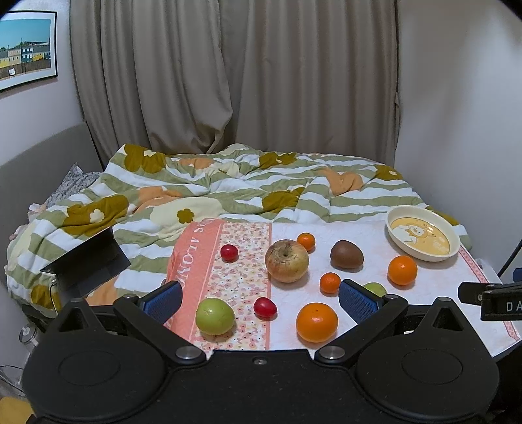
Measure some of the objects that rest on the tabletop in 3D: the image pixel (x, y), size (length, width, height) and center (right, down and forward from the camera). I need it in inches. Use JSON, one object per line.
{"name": "orange fruit", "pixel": [316, 322], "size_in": [2.0, 1.9, 1.9], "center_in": [2.9, 6.2, 11.8]}
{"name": "green apple", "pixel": [214, 317], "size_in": [1.8, 1.8, 1.9], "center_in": [-2.5, 6.0, 12.3]}
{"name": "red radish", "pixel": [263, 307], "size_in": [1.3, 0.9, 1.0], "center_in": [0.2, 5.7, 13.5]}
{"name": "yellow onion", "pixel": [287, 261], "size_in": [2.6, 2.1, 2.3], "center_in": [1.6, 3.6, 15.5]}
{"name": "brown kiwi", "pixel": [345, 254], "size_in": [2.4, 1.6, 1.5], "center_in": [6.2, 3.2, 16.6]}
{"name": "red radish", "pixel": [229, 252], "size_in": [1.2, 0.7, 0.9], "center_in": [-2.3, 3.1, 17.7]}

